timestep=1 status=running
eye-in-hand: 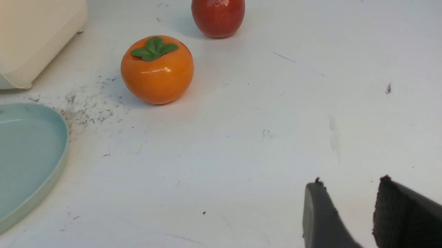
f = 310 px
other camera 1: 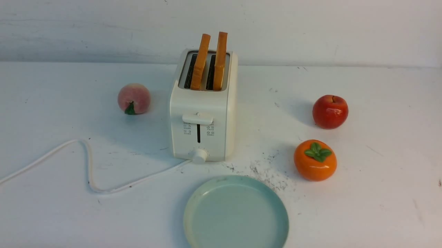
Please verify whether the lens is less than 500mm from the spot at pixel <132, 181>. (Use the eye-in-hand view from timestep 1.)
Yes.
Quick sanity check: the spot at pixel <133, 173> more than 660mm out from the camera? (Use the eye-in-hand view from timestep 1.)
No.
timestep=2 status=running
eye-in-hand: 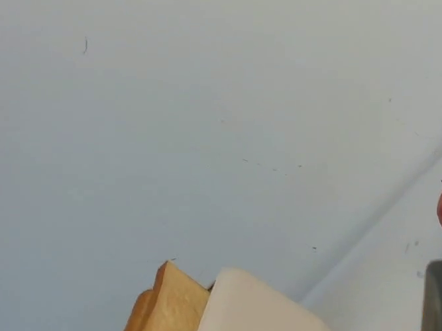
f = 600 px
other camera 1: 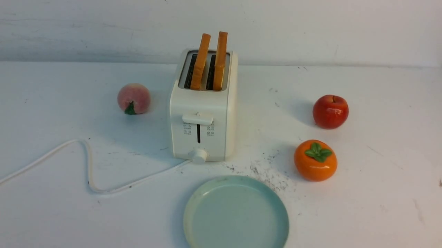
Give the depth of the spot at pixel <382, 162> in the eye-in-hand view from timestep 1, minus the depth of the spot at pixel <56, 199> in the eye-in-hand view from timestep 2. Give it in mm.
-592mm.
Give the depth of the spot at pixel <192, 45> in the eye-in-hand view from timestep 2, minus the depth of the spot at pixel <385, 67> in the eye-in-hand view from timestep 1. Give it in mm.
381mm.
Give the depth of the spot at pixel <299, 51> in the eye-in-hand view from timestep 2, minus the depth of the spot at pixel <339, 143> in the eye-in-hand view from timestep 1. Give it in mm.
460mm.
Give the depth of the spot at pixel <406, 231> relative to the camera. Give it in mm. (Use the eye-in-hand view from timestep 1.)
88mm.
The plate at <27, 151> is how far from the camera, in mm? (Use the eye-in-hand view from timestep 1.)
330mm.
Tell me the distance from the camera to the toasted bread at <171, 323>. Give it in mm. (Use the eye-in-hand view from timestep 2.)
553mm.
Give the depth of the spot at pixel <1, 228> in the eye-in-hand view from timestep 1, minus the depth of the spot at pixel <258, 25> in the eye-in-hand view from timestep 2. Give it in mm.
-504mm.
